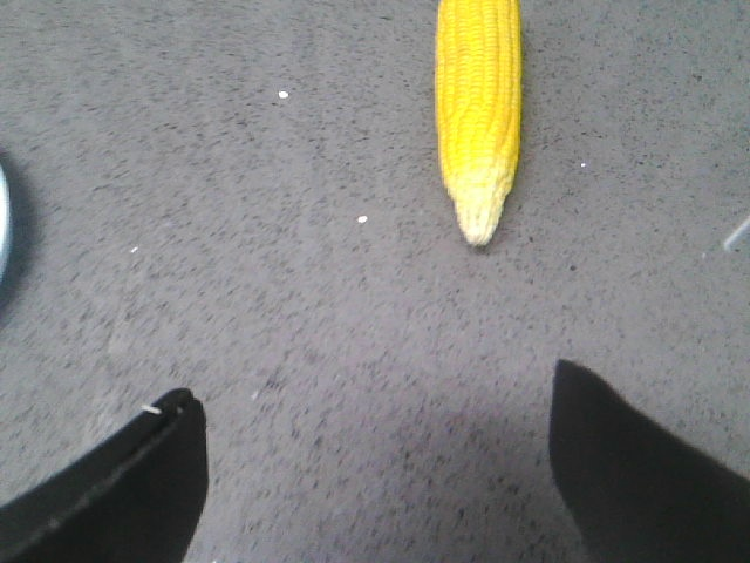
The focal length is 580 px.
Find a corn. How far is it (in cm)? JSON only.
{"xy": [478, 112], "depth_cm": 30.5}
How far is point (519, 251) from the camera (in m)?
0.319
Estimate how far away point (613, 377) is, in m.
0.287
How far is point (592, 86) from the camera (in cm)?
37.7
